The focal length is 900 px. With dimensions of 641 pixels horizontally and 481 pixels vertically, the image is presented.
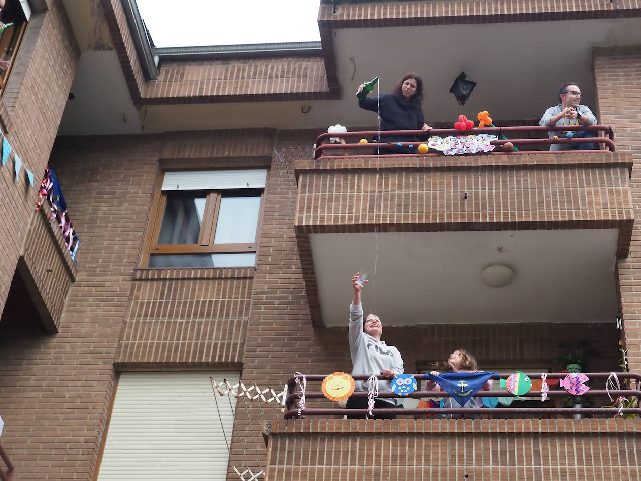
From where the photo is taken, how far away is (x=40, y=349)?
11230 mm

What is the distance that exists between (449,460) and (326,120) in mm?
6218

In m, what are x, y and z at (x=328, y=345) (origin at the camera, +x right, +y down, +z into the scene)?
(0.09, 1.26, 10.92)

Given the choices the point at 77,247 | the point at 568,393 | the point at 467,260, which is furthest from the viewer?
the point at 77,247

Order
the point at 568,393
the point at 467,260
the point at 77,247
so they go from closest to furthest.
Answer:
the point at 568,393 < the point at 467,260 < the point at 77,247

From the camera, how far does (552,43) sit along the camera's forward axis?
11.6 m

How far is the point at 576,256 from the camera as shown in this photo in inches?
389

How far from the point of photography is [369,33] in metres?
11.7

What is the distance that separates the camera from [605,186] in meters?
9.55

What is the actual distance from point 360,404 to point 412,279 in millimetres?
2248

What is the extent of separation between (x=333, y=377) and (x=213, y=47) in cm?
660

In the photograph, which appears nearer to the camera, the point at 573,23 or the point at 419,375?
the point at 419,375

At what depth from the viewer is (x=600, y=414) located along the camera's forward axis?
877cm

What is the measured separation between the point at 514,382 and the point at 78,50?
7.32 meters

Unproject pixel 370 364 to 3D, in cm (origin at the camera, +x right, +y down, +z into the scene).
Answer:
(49, 121, 880)

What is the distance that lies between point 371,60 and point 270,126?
1880 mm

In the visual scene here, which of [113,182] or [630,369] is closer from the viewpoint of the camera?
[630,369]

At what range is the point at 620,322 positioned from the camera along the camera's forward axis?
9568 millimetres

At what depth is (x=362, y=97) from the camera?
10.5 meters

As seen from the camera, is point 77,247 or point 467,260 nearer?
point 467,260

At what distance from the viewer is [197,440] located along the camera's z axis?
34.4ft

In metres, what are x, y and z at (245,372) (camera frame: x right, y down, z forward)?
(-0.89, 1.57, 10.82)

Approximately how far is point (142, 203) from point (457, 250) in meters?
4.76
